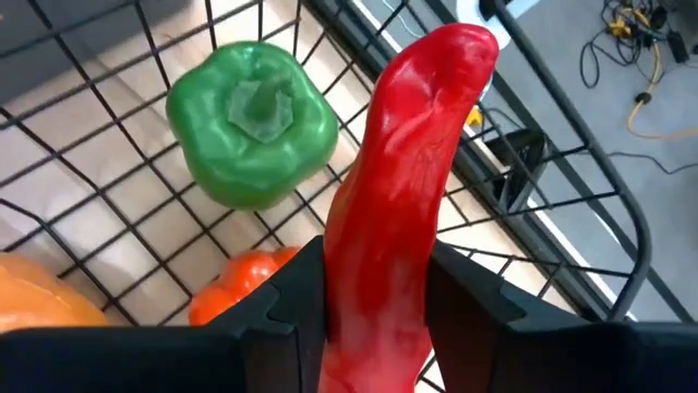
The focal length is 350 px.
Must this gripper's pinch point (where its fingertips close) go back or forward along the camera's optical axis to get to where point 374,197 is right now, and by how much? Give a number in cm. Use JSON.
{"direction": "back", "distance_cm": 2.6}

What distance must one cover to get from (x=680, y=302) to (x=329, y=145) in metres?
2.20

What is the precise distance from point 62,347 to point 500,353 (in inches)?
2.42

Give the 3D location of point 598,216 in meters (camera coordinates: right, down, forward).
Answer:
(1.149, 0.103, 1.605)

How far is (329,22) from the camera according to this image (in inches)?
9.78

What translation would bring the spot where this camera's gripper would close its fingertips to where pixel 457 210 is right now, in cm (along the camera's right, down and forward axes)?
(7.1, -0.7, 15.3)

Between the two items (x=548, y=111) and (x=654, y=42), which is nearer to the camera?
(x=548, y=111)

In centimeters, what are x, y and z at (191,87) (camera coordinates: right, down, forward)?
(-6.4, -4.4, 14.6)

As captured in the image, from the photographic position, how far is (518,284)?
27.9 centimetres

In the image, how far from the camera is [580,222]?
61.50 inches

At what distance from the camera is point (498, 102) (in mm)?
1475

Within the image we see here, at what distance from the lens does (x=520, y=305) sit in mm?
64

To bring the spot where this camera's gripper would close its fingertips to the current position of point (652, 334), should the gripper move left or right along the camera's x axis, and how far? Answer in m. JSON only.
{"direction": "right", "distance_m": 0.020}

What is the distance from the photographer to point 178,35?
0.22 m

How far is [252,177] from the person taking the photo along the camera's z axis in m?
0.15

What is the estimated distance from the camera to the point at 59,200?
18.3 cm

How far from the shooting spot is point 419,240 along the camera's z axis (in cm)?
8.7

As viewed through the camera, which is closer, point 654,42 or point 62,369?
point 62,369

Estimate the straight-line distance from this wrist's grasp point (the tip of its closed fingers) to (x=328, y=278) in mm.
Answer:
24

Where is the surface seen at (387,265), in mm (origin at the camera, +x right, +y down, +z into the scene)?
(10, 17, 87)

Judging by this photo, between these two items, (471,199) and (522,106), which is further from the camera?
(522,106)

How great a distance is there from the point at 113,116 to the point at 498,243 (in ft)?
0.88

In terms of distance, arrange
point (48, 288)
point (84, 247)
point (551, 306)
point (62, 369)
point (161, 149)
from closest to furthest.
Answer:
point (62, 369)
point (551, 306)
point (48, 288)
point (84, 247)
point (161, 149)

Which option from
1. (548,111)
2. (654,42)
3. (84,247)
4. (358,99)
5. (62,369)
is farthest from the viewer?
(654,42)

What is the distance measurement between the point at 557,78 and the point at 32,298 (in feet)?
6.34

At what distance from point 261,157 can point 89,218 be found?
11.0 cm

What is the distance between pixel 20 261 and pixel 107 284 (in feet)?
0.16
